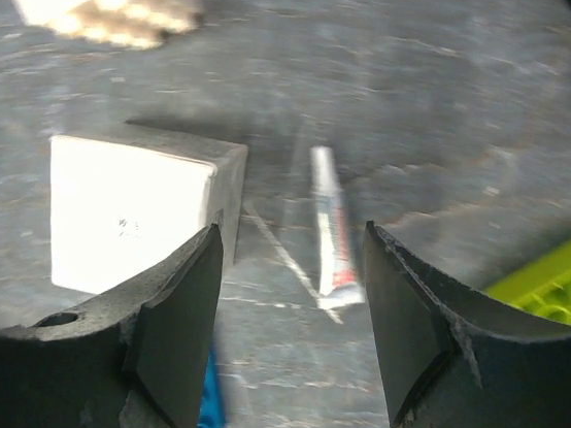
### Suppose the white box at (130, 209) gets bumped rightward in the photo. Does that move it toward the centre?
yes

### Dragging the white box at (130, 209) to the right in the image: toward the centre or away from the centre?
toward the centre

